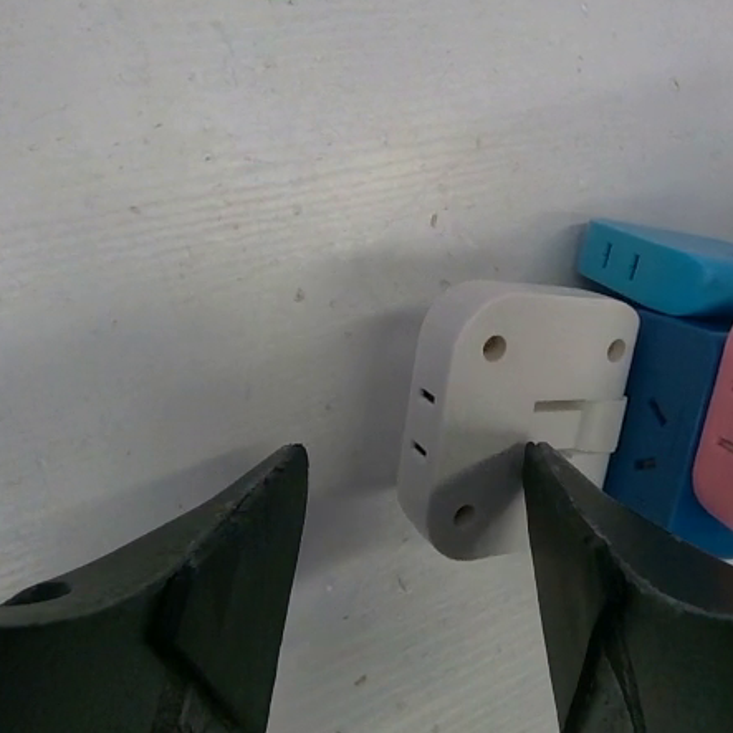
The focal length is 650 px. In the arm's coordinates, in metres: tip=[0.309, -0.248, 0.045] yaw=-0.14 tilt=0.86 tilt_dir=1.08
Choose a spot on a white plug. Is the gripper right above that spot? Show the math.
White plug: at (517, 392)
Where the gripper would land: (416, 454)
Error right in the picture ≈ 0.021 m
Error up in the picture ≈ 0.014 m
Picture right, in the arm's axes = (cos(yaw), sin(yaw)) = (cos(-0.14), sin(-0.14)) = (0.990, -0.140)
Picture up, in the arm's axes = (-sin(yaw), cos(yaw)) = (0.140, 0.990)
Move = error right × picture right + error up × picture up = 0.021 × (0.990, -0.140) + 0.014 × (0.140, 0.990) = (0.023, 0.011) m
New position = tip + move = (0.309, -0.248) + (0.023, 0.011) = (0.332, -0.237) m
Distance to move = √(0.023² + 0.011²) = 0.025 m
Lined up (within 0.02 m)? 0.025 ≥ 0.02, so no
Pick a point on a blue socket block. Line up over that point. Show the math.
Blue socket block: at (665, 426)
Where the gripper would land: (416, 454)
Error right in the picture ≈ 0.056 m
Error up in the picture ≈ 0.006 m
Picture right, in the arm's axes = (cos(yaw), sin(yaw)) = (cos(-0.14), sin(-0.14)) = (0.990, -0.140)
Picture up, in the arm's axes = (-sin(yaw), cos(yaw)) = (0.140, 0.990)
Move = error right × picture right + error up × picture up = 0.056 × (0.990, -0.140) + 0.006 × (0.140, 0.990) = (0.056, -0.002) m
New position = tip + move = (0.309, -0.248) + (0.056, -0.002) = (0.365, -0.250) m
Distance to move = √(0.056² + (-0.002)²) = 0.056 m
Lined up before moving (within 0.02 m)? 0.056 ≥ 0.02, so no
